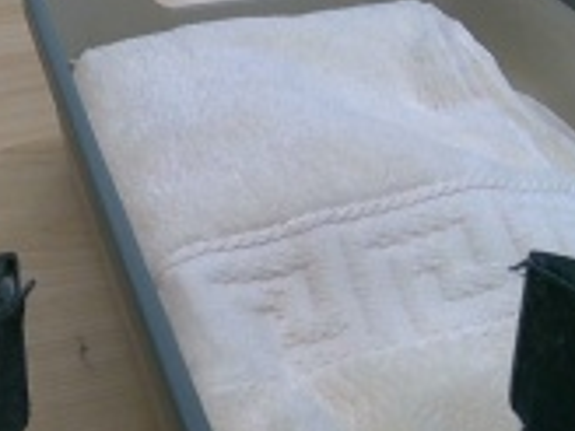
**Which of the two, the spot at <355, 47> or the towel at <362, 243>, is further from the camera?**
the spot at <355, 47>

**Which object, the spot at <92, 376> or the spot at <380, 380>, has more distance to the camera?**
the spot at <92, 376>

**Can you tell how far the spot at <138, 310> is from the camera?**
15.5 cm

